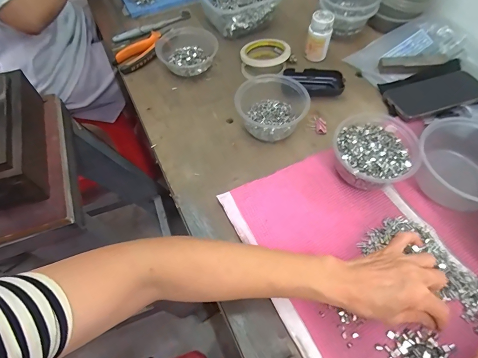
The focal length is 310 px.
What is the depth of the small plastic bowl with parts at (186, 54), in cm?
61.3
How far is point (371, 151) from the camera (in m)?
0.423
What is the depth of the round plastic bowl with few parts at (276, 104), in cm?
52.4
